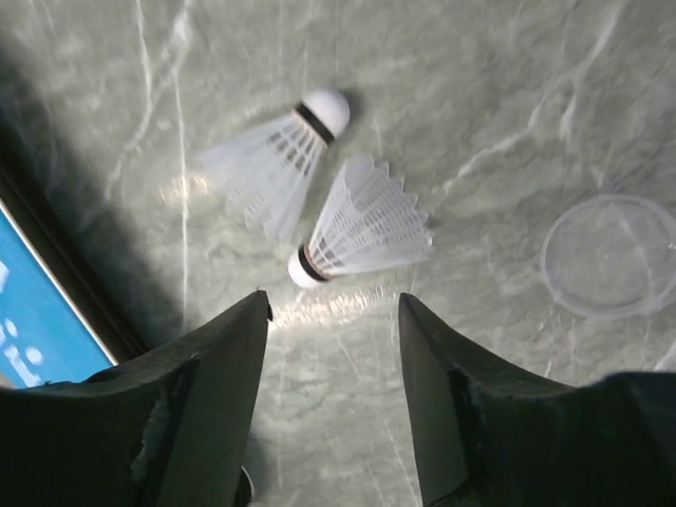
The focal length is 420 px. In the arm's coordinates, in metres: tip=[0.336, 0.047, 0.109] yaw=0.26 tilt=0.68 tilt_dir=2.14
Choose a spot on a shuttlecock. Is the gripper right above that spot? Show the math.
Shuttlecock: at (264, 168)
Spot straight below the gripper: (379, 244)
Error right in the image ≈ -0.069 m
Error up in the image ≈ 0.043 m
Image right, in the arm's axes = (cos(yaw), sin(yaw)) = (cos(0.26), sin(0.26)) = (0.966, 0.257)
Image up, in the arm's axes = (-sin(yaw), cos(yaw)) = (-0.257, 0.966)
Move = error right × image right + error up × image up = -0.069 × (0.966, 0.257) + 0.043 × (-0.257, 0.966) = (-0.078, 0.024) m
Goal = tip + move = (0.336, 0.047) + (-0.078, 0.024) = (0.258, 0.071) m
Distance to move = √((-0.078)² + 0.024²) = 0.082 m
Lined up (within 0.02 m)? 0.082 ≥ 0.02, so no
